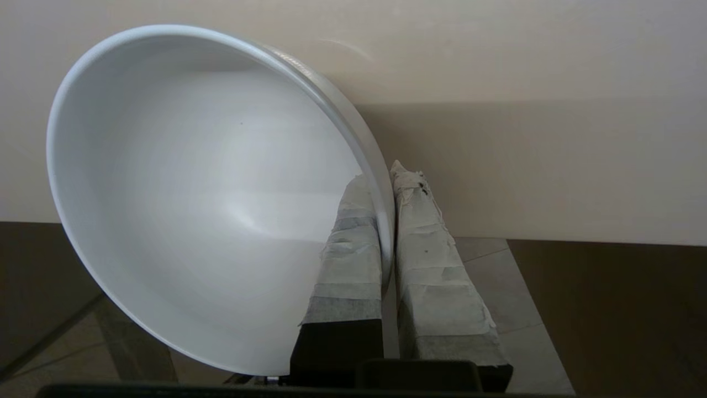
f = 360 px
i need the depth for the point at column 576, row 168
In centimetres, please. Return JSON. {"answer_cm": 15.7}
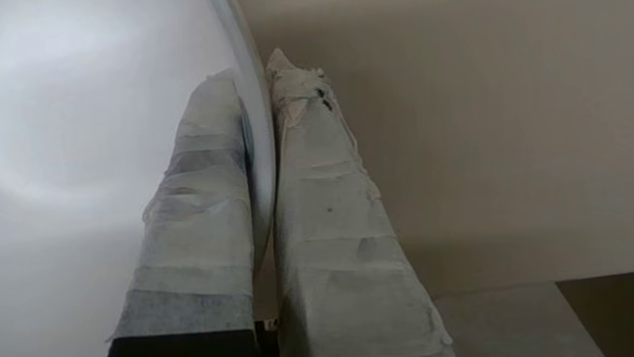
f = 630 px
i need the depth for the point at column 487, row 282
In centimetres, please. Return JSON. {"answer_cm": 18.4}
